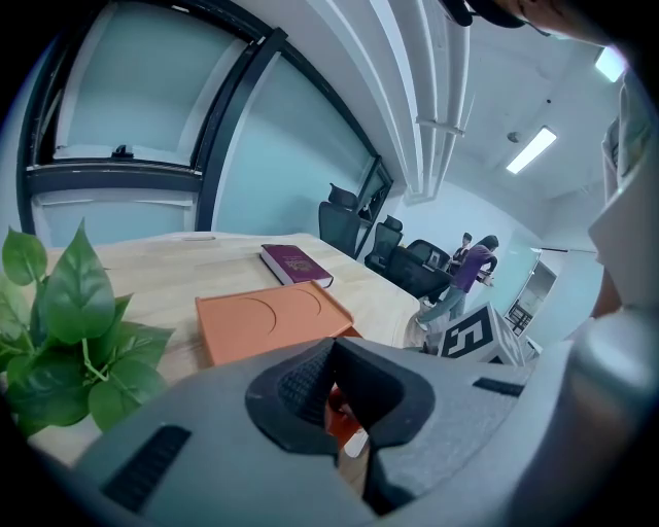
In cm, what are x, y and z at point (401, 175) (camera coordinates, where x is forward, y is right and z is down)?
(205.1, 103.7, -131.0)

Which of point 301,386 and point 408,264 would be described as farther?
point 408,264

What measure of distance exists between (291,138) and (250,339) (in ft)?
3.866

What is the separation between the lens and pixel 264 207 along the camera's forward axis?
40.36 inches

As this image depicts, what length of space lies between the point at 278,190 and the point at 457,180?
12.333 feet

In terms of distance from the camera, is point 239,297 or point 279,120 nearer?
point 239,297

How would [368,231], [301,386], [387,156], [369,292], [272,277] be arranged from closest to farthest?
[301,386] < [272,277] < [369,292] < [387,156] < [368,231]

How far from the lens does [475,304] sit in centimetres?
275.6

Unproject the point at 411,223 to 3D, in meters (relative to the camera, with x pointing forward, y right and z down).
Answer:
(3.210, 1.773, -0.865)

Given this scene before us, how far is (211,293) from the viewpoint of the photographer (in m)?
0.289

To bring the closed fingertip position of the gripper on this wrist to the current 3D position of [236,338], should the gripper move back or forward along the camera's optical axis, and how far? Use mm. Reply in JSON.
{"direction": "forward", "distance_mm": 61}

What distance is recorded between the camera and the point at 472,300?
278.2 centimetres

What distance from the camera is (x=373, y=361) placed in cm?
6.9

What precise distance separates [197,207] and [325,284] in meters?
0.765

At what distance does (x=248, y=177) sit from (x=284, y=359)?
105.8cm

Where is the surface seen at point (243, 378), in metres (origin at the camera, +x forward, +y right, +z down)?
(0.051, -0.037, 0.048)

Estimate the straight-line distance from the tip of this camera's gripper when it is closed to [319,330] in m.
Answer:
0.152

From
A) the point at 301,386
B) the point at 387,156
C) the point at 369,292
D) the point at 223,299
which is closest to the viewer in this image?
the point at 301,386

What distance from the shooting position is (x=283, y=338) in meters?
0.206

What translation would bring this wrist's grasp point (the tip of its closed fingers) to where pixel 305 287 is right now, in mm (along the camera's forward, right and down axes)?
(228, -67, 3)

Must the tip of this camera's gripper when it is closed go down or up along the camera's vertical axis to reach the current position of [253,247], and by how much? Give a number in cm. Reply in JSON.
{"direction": "up", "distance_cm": 11.0}

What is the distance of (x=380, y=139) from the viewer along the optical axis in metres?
1.292

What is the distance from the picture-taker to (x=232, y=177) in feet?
2.428

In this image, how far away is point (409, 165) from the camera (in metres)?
1.955

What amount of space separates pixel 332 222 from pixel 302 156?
0.553 meters

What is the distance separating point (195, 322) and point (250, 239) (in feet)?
1.465

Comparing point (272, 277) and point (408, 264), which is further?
point (408, 264)
